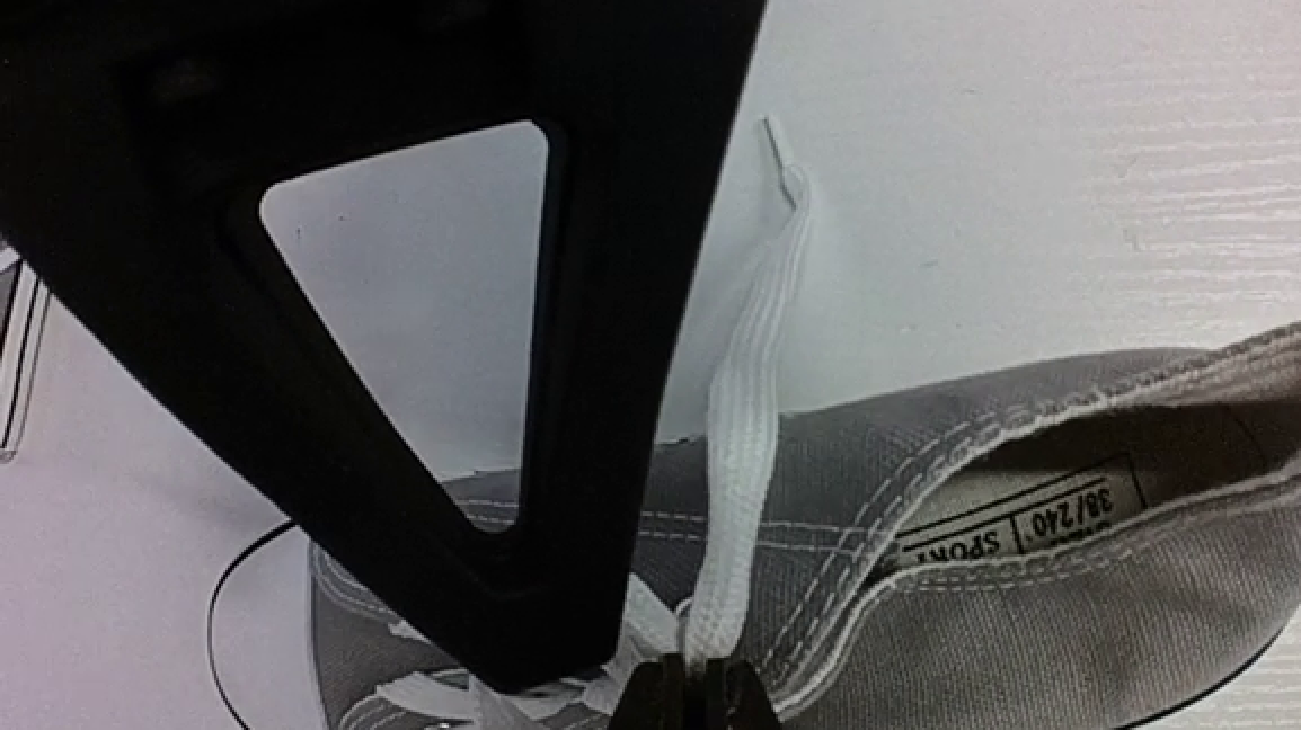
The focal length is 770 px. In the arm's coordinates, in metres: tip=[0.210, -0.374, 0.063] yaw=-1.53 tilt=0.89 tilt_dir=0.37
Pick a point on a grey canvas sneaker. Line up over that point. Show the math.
Grey canvas sneaker: pixel (984, 636)
Where the gripper would land: (817, 648)
Gap right in the image ≈ 0.035 m
Gap up in the image ≈ 0.004 m
Image right, in the arm's axes = (cos(yaw), sin(yaw)) = (cos(-1.53), sin(-1.53)) = (0.041, -0.999)
Image up, in the arm's axes = (-sin(yaw), cos(yaw)) = (0.999, 0.041)
Move = gap right × image right + gap up × image up = 0.035 × (0.041, -0.999) + 0.004 × (0.999, 0.041) = (0.005, -0.035) m
New position = tip + move = (0.210, -0.374) + (0.005, -0.035) = (0.215, -0.409) m
Length of the move = √(0.005² + (-0.035)²) = 0.035 m
Lined up before moving (within 0.02 m)? 0.035 ≥ 0.02, so no
